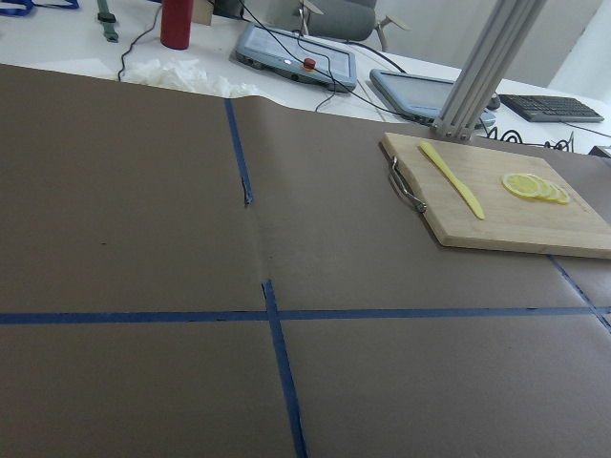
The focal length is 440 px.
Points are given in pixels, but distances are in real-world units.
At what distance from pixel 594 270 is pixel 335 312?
1.341 feet

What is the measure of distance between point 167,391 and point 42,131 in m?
0.35

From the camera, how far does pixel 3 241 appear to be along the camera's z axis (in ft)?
1.22

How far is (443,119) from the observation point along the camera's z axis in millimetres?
767

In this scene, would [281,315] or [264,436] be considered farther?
[281,315]

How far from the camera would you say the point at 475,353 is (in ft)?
1.40

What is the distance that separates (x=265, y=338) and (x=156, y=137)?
12.02 inches

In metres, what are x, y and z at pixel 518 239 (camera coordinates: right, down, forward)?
(0.274, 0.010, 0.572)

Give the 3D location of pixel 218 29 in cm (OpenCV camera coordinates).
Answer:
(-22.9, -52.8, 115.6)

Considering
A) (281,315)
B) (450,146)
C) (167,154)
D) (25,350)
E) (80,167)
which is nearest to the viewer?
(25,350)

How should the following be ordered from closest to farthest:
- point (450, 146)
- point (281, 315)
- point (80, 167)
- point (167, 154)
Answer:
1. point (281, 315)
2. point (80, 167)
3. point (167, 154)
4. point (450, 146)

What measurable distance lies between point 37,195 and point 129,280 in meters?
0.14

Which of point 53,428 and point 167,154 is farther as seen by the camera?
point 167,154

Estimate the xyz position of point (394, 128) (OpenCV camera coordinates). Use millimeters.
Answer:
(150, -175, 750)

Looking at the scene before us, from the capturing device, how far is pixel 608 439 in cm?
39.4

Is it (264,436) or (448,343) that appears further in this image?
(448,343)

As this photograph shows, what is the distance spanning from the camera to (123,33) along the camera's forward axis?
98.2cm

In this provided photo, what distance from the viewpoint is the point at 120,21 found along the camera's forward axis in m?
1.02

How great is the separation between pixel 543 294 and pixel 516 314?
67mm

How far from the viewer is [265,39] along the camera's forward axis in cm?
111.0

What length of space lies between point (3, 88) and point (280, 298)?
430 mm

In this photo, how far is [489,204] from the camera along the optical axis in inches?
24.23

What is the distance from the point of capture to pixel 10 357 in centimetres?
30.5
